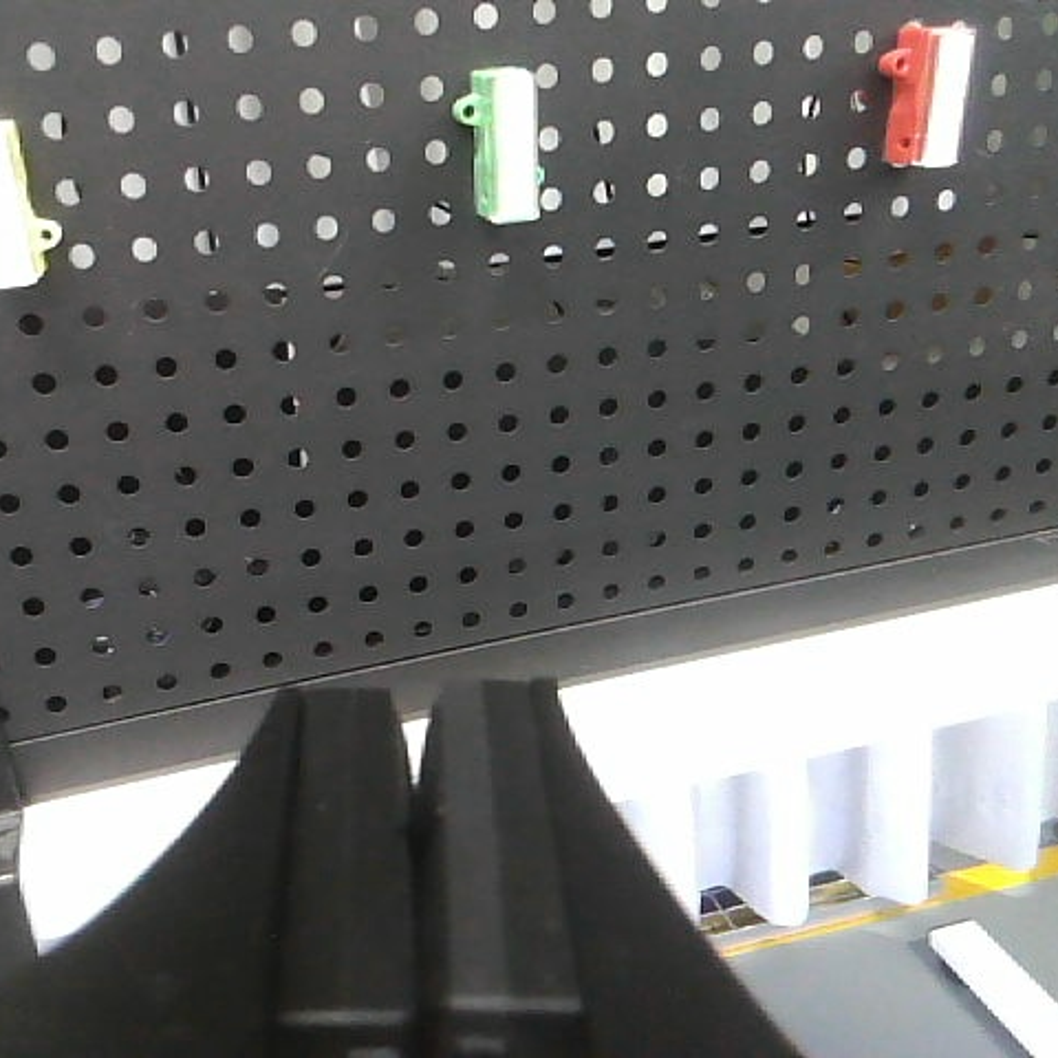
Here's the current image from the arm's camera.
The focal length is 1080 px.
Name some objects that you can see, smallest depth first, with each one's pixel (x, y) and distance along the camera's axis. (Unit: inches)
green plastic clip: [501, 104]; 10.9 in
red plastic clip: [929, 69]; 11.9 in

